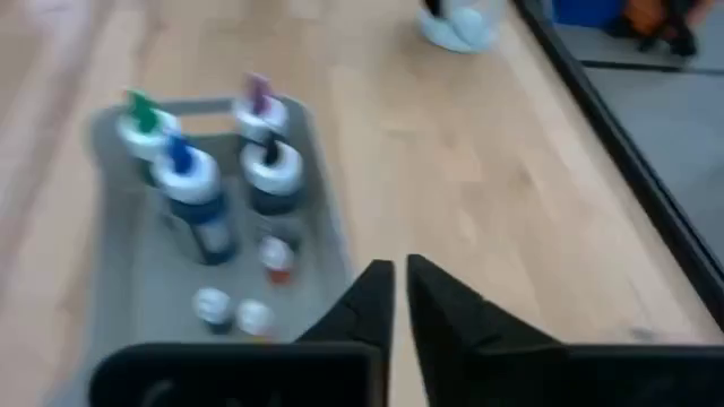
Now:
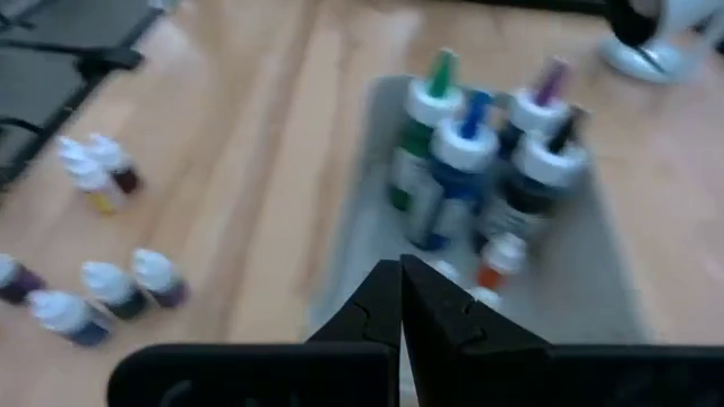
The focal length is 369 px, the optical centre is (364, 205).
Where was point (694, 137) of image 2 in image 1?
[481, 105]
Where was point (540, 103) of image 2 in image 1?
[256, 113]
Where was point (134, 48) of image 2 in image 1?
out of view
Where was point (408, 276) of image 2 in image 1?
on the gripper
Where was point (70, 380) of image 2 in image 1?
out of view
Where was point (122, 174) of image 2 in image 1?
out of view
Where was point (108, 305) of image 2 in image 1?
out of view
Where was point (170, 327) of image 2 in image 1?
out of view
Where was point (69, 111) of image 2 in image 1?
out of view
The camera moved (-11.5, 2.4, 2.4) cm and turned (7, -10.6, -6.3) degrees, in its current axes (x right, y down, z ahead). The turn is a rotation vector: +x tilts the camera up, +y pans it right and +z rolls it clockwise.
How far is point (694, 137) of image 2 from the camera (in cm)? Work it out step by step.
Match in image 1: (481, 105)
Lens distortion: small
With the camera's turn undone = (481, 105) rotated by (-7, 10.6, 6.3) degrees = (566, 164)
Disparity in x = 566 - 694 = -128 px
Pixels from centre = 566 - 364 = 202 px
Depth = (focal length * move right - pixels from centre * move ahead) / disparity = (369 * (-11.5) - 202 * 2.4) / (-128) = (-4243.5 - 484.8) / (-128) = -4728.3 / (-128) = 36.9 cm
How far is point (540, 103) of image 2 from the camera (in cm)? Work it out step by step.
Match in image 1: (256, 113)
Lens distortion: small
With the camera's turn undone = (256, 113) rotated by (-7, 10.6, 6.3) degrees = (336, 155)
Disparity in x = 336 - 540 = -204 px
Pixels from centre = 336 - 364 = -28 px
Depth = (focal length * move right - pixels from centre * move ahead) / disparity = (369 * (-11.5) - (-28) * 2.4) / (-204) = (-4243.5 - (-67.2)) / (-204) = -4176.3 / (-204) = 20.5 cm
